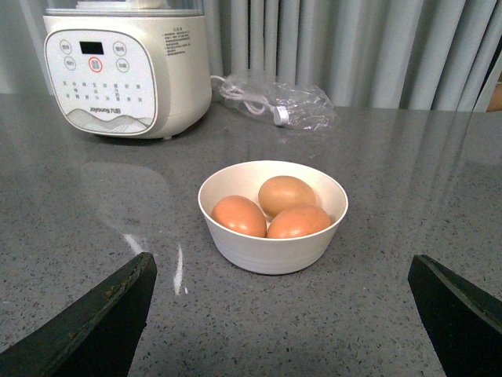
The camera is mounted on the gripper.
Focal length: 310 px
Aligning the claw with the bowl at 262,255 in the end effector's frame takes 0.1 cm to the left and 7.6 cm down.
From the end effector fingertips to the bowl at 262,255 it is 11.7 cm.
